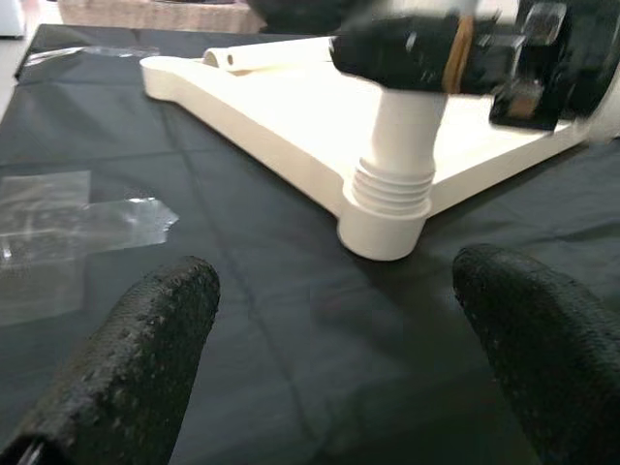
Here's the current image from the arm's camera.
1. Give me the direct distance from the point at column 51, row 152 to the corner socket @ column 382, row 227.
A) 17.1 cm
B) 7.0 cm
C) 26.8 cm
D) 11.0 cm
C
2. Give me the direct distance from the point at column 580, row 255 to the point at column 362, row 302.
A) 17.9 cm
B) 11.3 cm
A
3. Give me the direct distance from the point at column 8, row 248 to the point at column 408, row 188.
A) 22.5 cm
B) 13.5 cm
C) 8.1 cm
A
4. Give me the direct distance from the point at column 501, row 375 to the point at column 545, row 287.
2.2 cm
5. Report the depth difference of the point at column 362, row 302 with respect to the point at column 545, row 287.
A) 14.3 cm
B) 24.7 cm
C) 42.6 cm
A
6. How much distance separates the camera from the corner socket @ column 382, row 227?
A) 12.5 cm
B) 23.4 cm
B
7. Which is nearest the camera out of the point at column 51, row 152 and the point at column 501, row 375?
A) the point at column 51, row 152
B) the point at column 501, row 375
B
